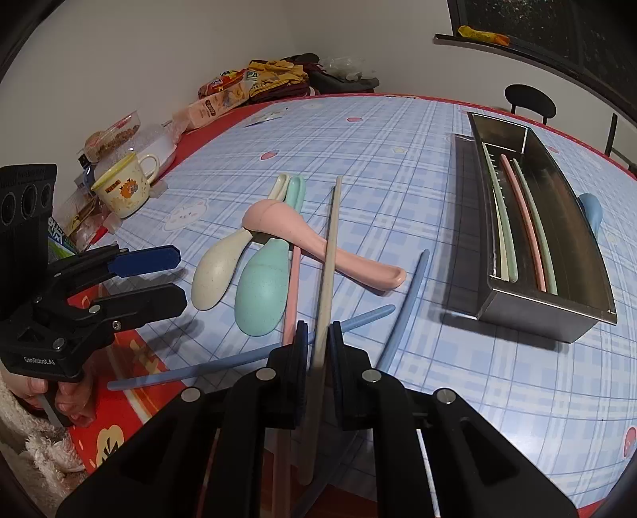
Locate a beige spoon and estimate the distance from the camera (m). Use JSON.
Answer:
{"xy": [217, 275], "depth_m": 0.162}

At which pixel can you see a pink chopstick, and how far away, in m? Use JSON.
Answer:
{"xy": [294, 291], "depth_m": 0.152}

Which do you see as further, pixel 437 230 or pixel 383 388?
pixel 437 230

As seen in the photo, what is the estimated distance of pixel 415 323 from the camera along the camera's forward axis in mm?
127

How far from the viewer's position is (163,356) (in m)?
0.143

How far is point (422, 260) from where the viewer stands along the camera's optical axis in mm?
151

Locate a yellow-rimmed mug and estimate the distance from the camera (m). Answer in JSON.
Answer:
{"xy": [124, 187], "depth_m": 0.280}

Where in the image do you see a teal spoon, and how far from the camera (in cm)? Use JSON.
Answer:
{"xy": [263, 287], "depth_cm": 14.7}

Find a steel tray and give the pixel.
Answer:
[589,303]

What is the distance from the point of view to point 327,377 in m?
0.119

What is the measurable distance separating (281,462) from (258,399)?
59 millimetres

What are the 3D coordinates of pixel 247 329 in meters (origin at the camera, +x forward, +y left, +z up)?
(0.143, 0.042, -0.040)

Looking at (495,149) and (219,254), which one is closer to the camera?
(219,254)

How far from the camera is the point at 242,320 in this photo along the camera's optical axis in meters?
0.144

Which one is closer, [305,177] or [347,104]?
[305,177]

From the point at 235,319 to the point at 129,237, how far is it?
25.5 centimetres

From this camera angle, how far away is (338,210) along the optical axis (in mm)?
196

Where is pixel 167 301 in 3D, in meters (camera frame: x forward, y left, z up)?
(0.107, 0.076, -0.019)

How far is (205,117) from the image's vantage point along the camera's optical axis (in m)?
0.619

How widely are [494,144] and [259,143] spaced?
35.7cm

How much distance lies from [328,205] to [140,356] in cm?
20.4

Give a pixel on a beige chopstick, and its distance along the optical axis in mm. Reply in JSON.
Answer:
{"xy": [331, 247], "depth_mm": 163}

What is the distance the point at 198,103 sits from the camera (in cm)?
57.9
